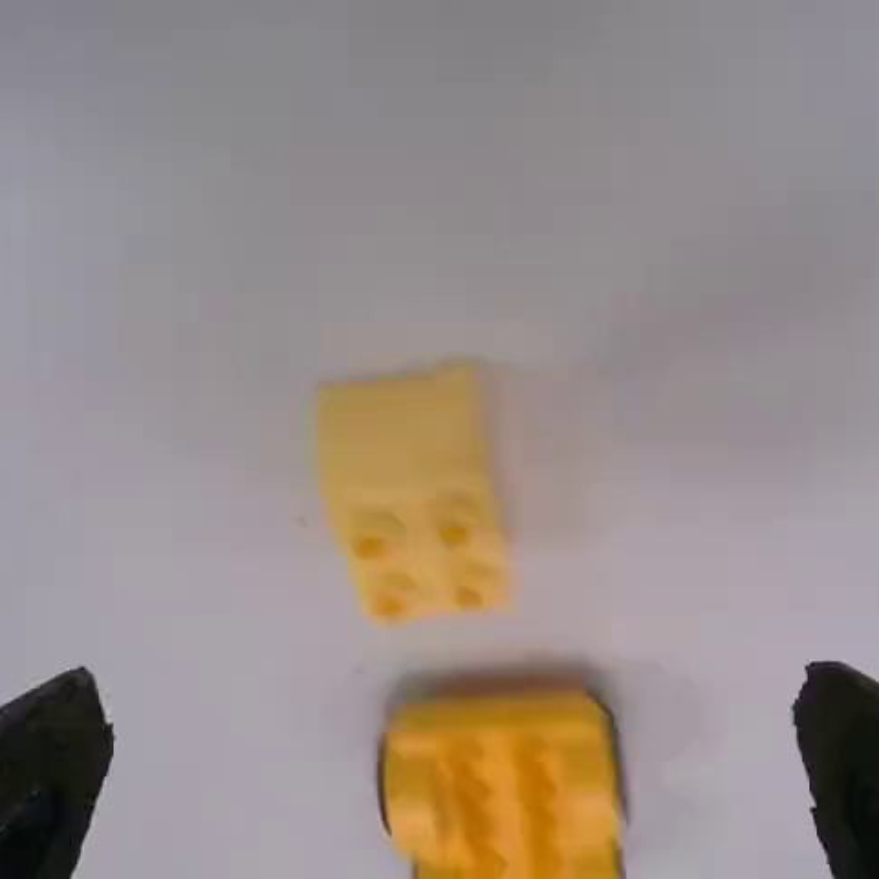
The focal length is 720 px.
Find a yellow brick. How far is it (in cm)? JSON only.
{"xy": [409, 486], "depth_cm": 13.7}
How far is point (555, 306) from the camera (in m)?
0.139
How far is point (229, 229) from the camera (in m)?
0.132
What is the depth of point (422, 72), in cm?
11.8
